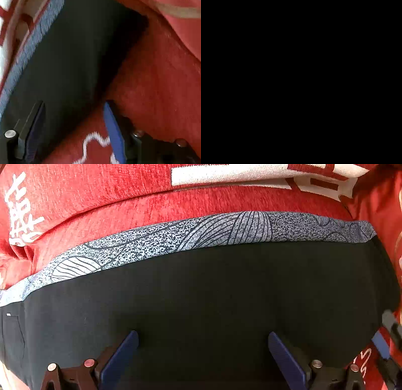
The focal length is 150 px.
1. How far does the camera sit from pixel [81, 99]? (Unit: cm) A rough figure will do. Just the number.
14
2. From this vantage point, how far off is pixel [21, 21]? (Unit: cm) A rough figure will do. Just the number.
24
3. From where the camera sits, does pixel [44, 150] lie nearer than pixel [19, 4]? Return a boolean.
true
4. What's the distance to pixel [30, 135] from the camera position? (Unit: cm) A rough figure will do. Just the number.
8
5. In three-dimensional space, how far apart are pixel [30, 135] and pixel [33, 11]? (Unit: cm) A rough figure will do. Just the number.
25
